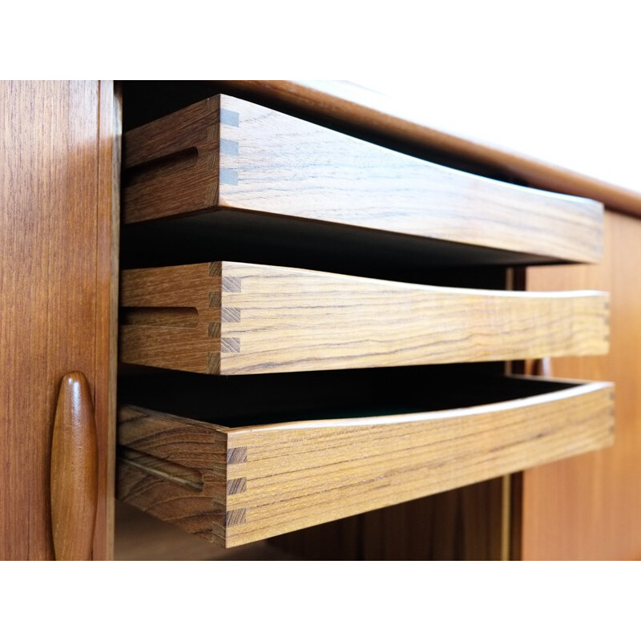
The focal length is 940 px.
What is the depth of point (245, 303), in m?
0.668
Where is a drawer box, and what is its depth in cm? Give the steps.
Pixel: (345, 452)
Edge pixels: (121, 480), (610, 416)
Size in the image = sqrt((610 - 121)^2 + (480 - 416)^2) = 493 px
Actual size ≈ 38.3 cm
Distance from the camera = focal length * actual size / size in the image = 940 * 38.3 / 493 = 73.0 cm
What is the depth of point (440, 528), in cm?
104.9
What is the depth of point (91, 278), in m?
0.696
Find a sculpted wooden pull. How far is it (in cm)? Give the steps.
Pixel: (74, 469)
Edge pixels: (73, 559), (74, 372)
Size in the image = sqrt((74 - 73)^2 + (559 - 372)^2) = 187 px
Actual size ≈ 13.5 cm
Distance from the camera = focal length * actual size / size in the image = 940 * 13.5 / 187 = 67.9 cm
